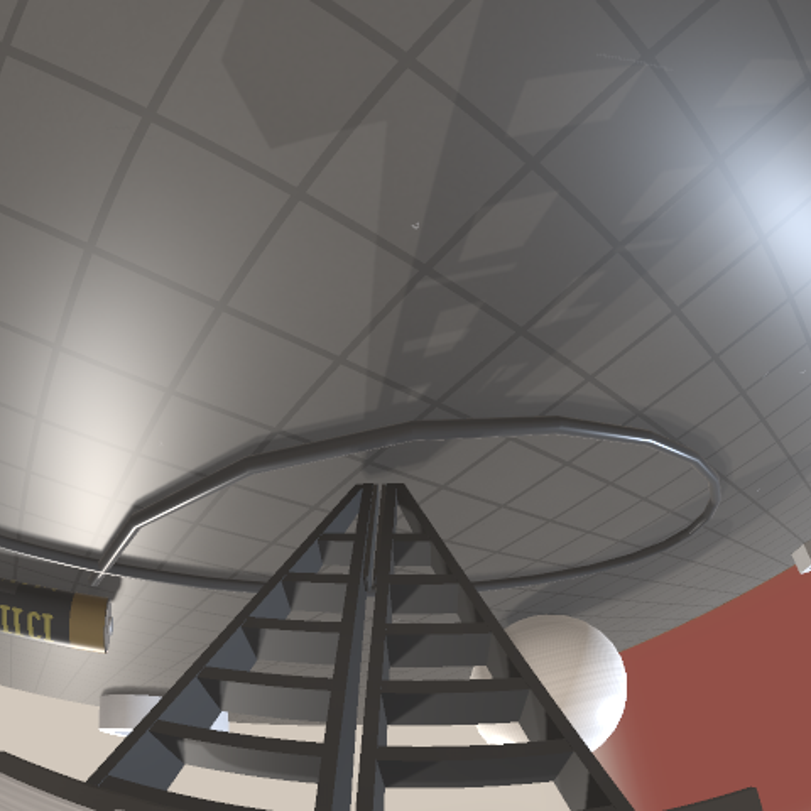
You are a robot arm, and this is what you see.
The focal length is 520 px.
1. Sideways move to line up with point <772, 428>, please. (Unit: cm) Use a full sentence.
The arm's lateral step to align the jaws with point <772, 428> is 10.4 cm to the right.
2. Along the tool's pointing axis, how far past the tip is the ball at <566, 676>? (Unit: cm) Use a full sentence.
Counting only the direction the gripper points, the ball at <566, 676> is ahead of the jaw tips by 1.0 cm.
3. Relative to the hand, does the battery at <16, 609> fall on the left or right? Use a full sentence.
From the hand's current position, the battery at <16, 609> is to the left.
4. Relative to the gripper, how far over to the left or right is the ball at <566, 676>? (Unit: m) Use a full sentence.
Compared with the fingertips, the ball at <566, 676> sits off to the side by 0.061 m to the right.
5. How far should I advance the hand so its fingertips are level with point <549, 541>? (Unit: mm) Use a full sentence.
Moving straight along its axis, the tool tip reaches the level of point <549, 541> after 24 mm.
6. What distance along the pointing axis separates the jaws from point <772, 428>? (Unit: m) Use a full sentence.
Looking down the gripper's axis, the fingertips are behind point <772, 428> by 0.021 m.
